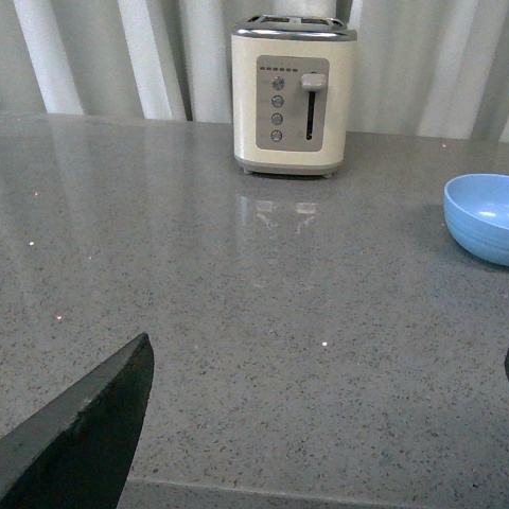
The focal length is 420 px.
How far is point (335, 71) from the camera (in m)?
0.49
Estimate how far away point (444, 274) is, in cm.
39.6
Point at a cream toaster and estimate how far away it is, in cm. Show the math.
Position in the image: (292, 60)
Opposite edges: (233, 92), (349, 97)
Size in the image = sqrt((349 - 233)^2 + (97 - 92)^2) = 116 px
True size ≈ 14.2 cm
Distance from the camera = focal length * true size / size in the image = 420 * 14.2 / 116 = 51.4 cm
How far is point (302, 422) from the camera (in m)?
0.26
